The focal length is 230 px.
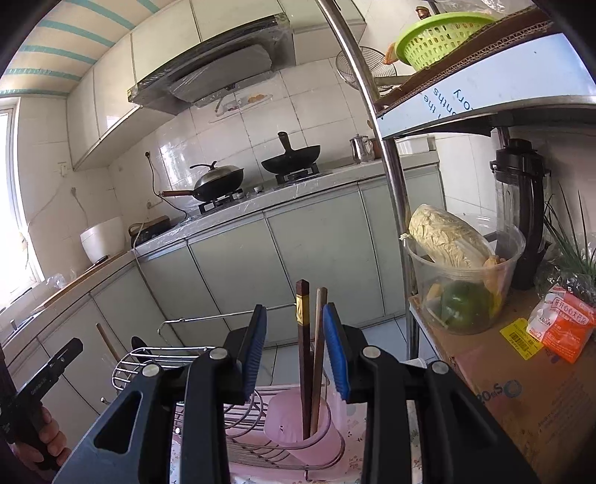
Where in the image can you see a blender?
[521, 208]

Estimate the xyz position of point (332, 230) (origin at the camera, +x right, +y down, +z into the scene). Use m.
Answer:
(0.142, -0.093, 0.922)

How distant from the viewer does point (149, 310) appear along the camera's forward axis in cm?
103.2

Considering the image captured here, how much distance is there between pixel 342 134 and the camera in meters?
1.272

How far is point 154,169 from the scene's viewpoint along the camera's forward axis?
1383 mm

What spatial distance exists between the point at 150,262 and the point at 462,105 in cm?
127.7

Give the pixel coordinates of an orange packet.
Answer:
(562, 323)

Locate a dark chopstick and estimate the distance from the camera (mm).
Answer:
[304, 357], 165 mm

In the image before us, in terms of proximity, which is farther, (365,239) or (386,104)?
(365,239)

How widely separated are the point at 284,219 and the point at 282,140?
1.043ft

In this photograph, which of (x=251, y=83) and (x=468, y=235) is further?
(x=251, y=83)

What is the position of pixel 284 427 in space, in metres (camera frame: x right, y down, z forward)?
(-0.011, 0.154, 0.161)

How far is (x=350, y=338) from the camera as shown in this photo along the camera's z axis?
0.095m

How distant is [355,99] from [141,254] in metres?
1.540

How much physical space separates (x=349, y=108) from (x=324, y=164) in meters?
0.411

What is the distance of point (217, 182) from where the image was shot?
1089mm

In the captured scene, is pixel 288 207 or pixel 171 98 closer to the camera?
pixel 288 207

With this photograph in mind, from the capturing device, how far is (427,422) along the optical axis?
1.98 inches

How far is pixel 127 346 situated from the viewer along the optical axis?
0.797m

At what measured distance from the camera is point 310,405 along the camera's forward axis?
0.163m

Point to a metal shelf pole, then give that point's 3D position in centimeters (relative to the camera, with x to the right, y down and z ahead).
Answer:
(387,156), at (17.4, -18.6, 38.7)
